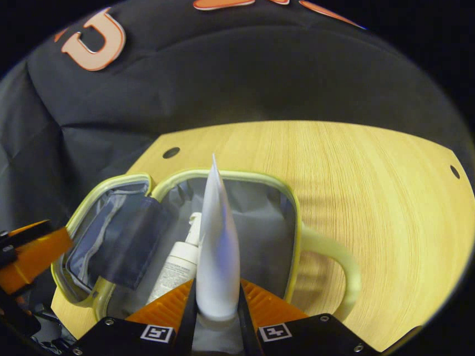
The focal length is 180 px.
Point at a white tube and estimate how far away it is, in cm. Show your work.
Position in the image: (217, 265)
Edge pixels: (201, 237), (237, 240)
Size in the image = sqrt((237 - 201)^2 + (240 - 237)^2) = 36 px
Real size: about 2.1 cm
Depth = focal length * real size / size in the image = 180 * 2.1 / 36 = 10.5 cm
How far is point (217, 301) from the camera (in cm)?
9.9
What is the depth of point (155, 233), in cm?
23.3
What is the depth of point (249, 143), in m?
0.356
